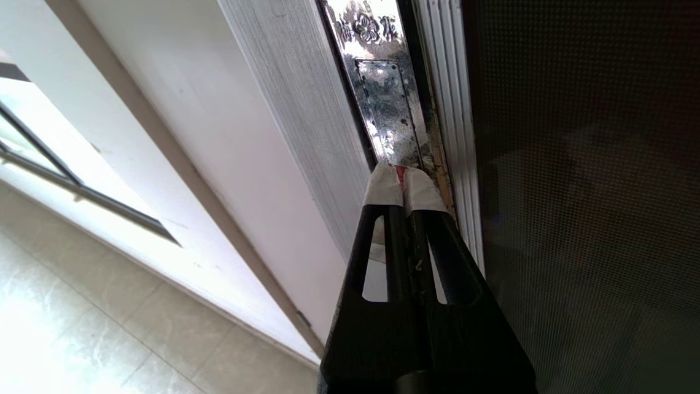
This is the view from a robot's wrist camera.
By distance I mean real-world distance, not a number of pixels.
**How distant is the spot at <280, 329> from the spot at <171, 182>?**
approximately 0.68 meters

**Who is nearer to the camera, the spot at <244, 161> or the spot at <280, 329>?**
the spot at <244, 161>

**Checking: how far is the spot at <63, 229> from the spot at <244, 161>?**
approximately 2.76 meters

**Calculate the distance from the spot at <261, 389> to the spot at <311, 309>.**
approximately 0.72 meters

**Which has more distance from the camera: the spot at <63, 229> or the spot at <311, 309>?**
the spot at <63, 229>

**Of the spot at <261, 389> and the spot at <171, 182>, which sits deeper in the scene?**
the spot at <261, 389>

